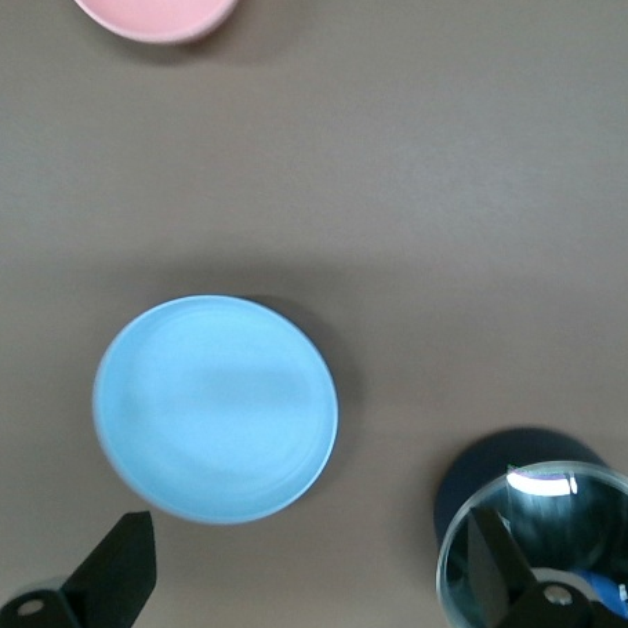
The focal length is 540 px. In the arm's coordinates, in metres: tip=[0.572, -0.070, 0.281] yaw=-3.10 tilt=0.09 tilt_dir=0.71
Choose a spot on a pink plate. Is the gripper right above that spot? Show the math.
Pink plate: pixel (164, 18)
Going straight down, the gripper lands at: (356, 336)
Error right in the picture ≈ -0.143 m
Error up in the picture ≈ 0.247 m
Picture right, in the arm's axes = (cos(yaw), sin(yaw)) = (cos(-3.10), sin(-3.10)) = (-0.999, -0.042)
Picture up, in the arm's axes = (-sin(yaw), cos(yaw)) = (0.042, -0.999)
Move = error right × picture right + error up × picture up = -0.143 × (-0.999, -0.042) + 0.247 × (0.042, -0.999) = (0.153, -0.241) m
New position = tip + move = (0.572, -0.070) + (0.153, -0.241) = (0.725, -0.311) m
Distance to move = √(0.153² + (-0.241)²) = 0.285 m
Lined up (within 0.02 m)? 0.285 ≥ 0.02, so no
